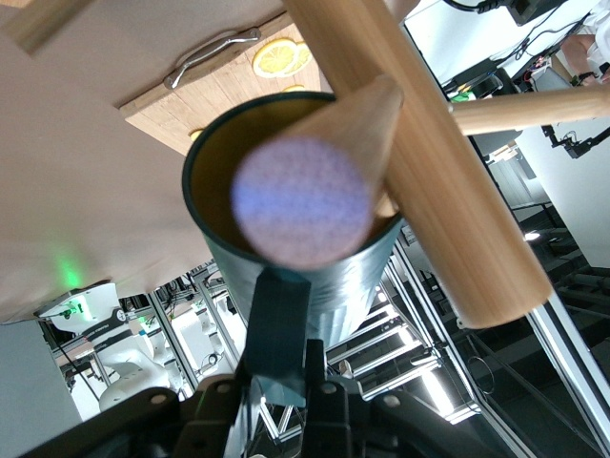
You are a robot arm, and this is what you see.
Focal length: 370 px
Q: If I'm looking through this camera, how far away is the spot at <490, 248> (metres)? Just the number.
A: 0.090
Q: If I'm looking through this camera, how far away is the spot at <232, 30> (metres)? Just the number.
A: 0.386
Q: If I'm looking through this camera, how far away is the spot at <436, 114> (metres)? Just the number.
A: 0.093
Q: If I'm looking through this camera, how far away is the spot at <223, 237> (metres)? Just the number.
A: 0.154
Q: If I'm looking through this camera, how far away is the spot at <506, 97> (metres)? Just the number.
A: 0.107
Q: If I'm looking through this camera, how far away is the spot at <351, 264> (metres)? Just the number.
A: 0.109
